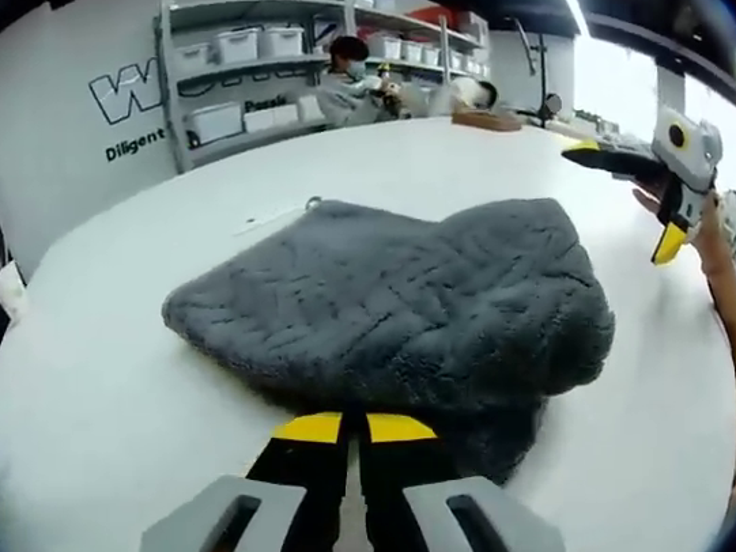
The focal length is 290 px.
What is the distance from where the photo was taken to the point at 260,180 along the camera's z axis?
1.658ft

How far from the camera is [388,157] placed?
0.581 metres

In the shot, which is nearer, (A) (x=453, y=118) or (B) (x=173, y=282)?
(B) (x=173, y=282)

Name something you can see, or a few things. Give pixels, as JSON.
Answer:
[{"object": "smooth white round tabletop", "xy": [87, 394]}]

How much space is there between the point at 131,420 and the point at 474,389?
0.655ft

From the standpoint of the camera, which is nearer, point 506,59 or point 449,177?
point 449,177

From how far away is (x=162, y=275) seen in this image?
25.6 cm

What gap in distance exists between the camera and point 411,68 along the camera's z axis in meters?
2.955

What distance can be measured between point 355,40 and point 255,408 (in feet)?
5.809

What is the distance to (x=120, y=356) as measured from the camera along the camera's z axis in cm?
16.3

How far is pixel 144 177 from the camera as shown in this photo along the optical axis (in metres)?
1.725

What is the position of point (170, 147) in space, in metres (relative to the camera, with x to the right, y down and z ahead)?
(-1.597, -1.079, 1.789)

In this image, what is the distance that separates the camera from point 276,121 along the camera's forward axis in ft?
6.672

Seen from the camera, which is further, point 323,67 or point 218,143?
point 323,67

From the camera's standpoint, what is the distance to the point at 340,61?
1.294 m

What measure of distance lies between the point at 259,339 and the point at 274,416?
0.044 metres

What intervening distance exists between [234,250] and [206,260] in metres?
0.034

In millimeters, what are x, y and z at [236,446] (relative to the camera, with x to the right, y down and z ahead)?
(-68, 90, 120)
